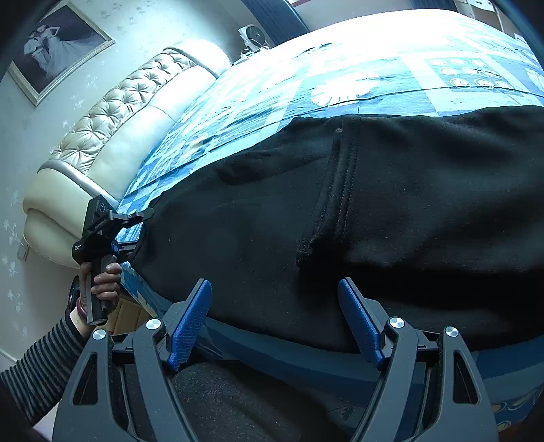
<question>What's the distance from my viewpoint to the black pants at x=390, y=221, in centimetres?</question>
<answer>10.9 cm.</answer>
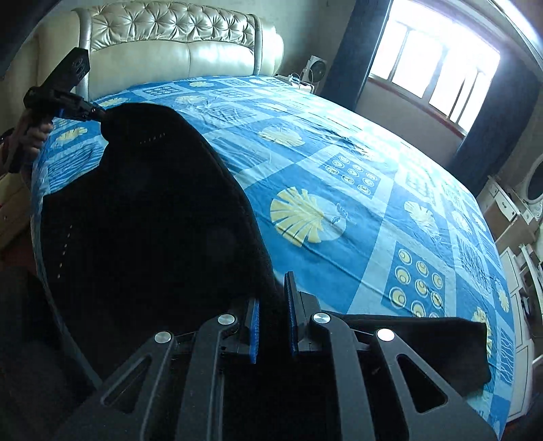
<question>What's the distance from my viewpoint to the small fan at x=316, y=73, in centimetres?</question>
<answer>210.2 cm.</answer>
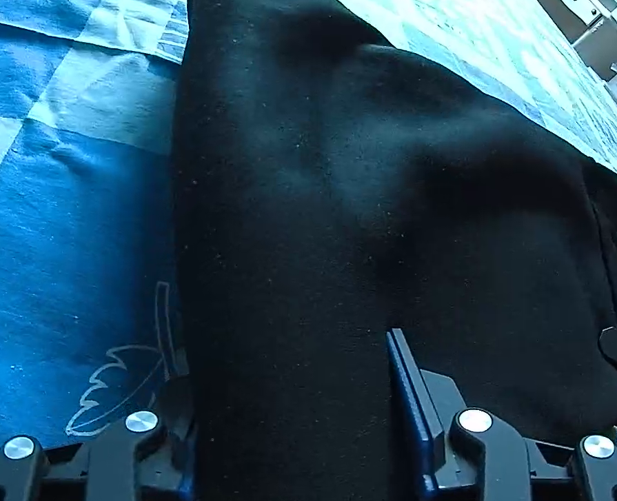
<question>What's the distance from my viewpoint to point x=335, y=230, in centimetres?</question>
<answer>11.7 cm.</answer>
